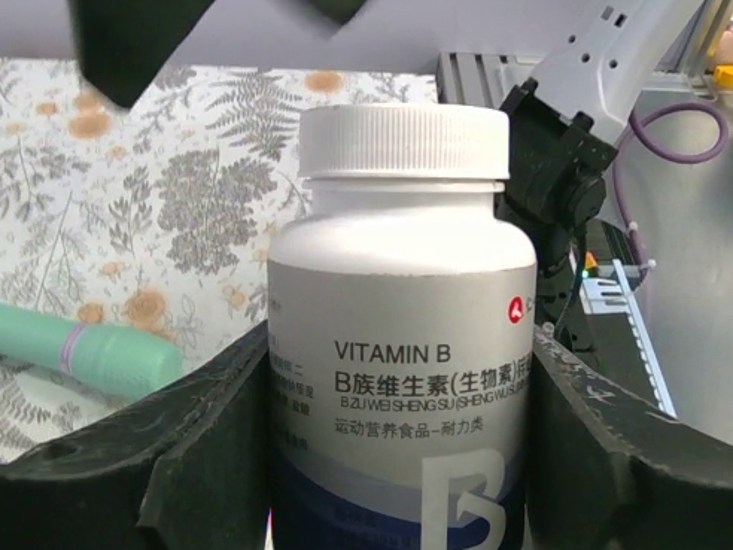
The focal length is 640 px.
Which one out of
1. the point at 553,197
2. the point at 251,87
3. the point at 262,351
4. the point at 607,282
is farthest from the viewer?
the point at 251,87

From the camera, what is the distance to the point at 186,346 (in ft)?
1.55

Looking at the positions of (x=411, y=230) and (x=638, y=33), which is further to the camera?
(x=638, y=33)

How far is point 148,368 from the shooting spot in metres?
0.42

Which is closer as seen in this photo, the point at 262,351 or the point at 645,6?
the point at 262,351

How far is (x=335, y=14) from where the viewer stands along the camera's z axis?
8.7 centimetres

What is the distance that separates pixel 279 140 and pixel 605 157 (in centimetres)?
32.6

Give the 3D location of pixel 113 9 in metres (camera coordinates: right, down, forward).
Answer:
(-0.058, -0.062, 0.150)

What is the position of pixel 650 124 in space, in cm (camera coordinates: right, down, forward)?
(30.5, -16.2, 66.3)

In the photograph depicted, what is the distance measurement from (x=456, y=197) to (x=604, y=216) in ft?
1.67

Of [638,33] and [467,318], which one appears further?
[638,33]

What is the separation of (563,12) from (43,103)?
563mm

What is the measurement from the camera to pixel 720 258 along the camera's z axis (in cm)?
54.0

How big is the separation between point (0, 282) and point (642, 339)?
1.625 feet

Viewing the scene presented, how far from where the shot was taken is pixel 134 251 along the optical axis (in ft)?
1.75

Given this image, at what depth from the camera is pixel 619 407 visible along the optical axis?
92 mm

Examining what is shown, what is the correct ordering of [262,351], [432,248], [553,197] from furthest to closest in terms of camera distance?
[553,197] > [262,351] > [432,248]

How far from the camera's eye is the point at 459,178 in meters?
0.10

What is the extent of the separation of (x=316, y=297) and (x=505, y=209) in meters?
0.39

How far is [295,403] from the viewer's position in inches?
4.33

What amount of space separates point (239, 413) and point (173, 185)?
51.2 cm

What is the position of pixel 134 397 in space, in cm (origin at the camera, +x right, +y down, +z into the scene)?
(-14.9, 7.9, 42.6)

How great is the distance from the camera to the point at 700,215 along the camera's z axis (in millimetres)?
574
